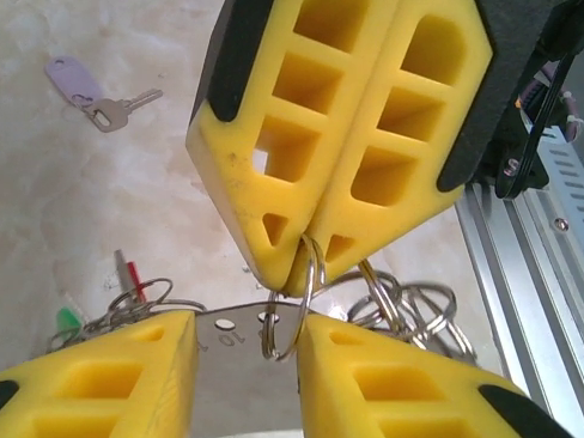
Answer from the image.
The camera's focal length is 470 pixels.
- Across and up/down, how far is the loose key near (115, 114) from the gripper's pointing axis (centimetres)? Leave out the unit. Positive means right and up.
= (-8.6, -3.2)
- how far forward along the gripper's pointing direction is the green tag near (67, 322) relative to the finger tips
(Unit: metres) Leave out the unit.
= 0.097
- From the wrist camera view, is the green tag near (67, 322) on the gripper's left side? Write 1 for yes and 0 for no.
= 1
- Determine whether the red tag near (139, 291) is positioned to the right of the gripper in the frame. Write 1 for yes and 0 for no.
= 0
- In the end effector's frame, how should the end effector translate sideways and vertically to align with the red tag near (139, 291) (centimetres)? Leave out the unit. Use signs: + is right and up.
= (-5.5, -9.1)
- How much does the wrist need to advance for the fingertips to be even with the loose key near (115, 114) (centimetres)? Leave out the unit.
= 21.7
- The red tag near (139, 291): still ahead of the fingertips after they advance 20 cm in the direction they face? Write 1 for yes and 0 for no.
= 0
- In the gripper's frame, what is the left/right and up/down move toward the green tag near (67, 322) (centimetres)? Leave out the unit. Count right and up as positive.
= (-8.5, -9.3)
